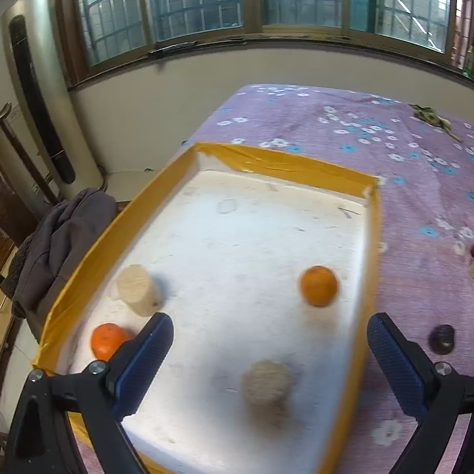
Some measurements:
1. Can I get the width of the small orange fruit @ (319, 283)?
Approximately 30 mm
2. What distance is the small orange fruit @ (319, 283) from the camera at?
Approximately 182 mm
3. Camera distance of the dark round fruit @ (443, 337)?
Approximately 156 mm
